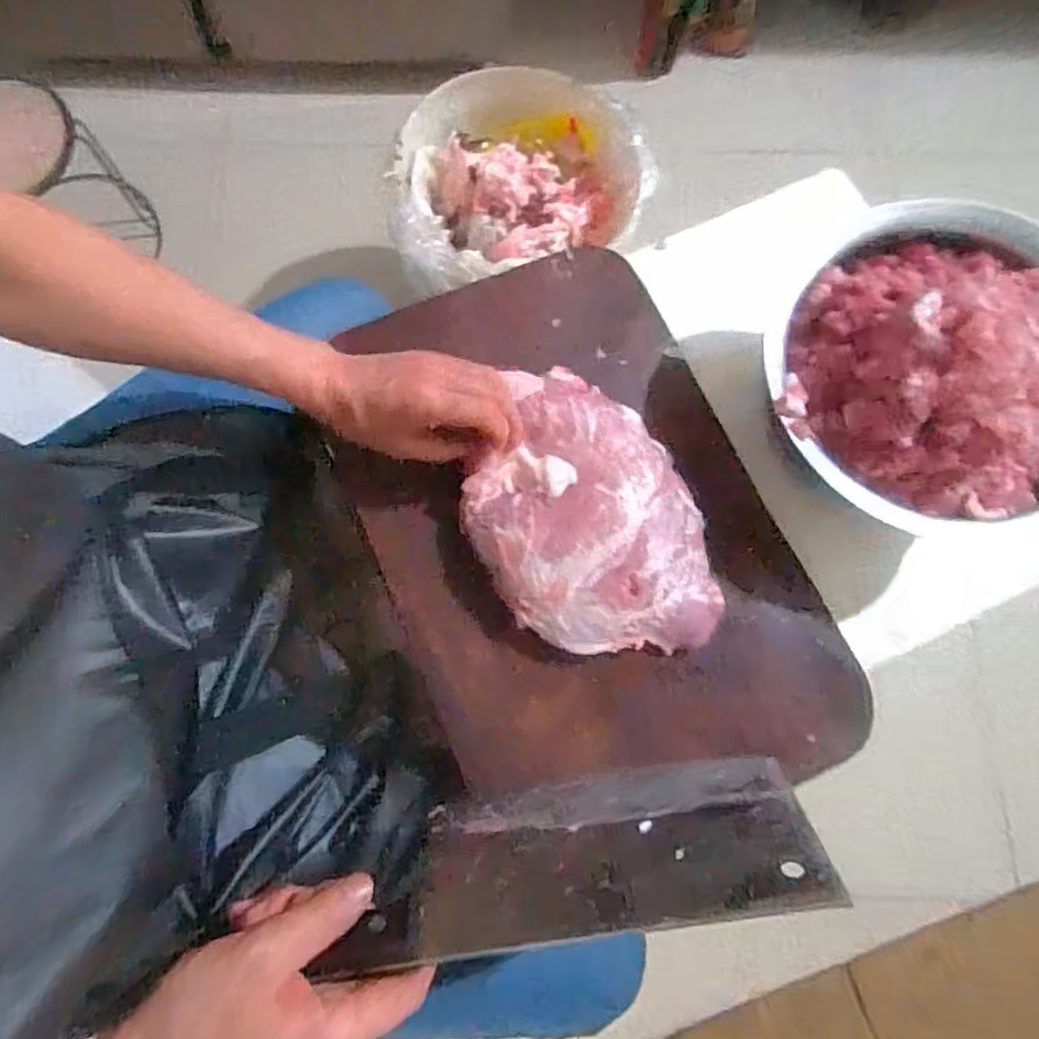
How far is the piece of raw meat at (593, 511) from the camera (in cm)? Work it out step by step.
Endpoints: (509, 371), (665, 653)
True size ≈ 25.1 cm
Size in the image = √((665 - 509)² + (653 - 371)²) = 322 px
Focal length ≈ 680 px
Depth = focal length × true size / size in the image = 680 × 25.1 / 322 = 53.0 cm
